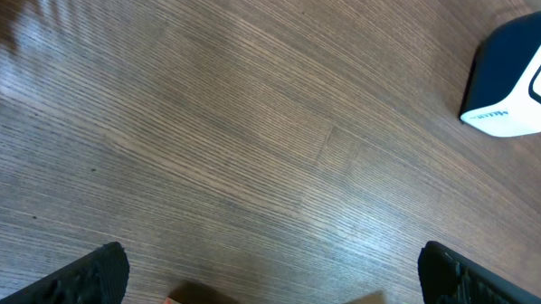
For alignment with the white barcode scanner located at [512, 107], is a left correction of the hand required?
No.
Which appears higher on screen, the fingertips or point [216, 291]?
The fingertips.
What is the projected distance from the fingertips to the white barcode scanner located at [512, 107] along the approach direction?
Around 0.215 m.
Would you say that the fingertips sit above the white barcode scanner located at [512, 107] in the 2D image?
No.
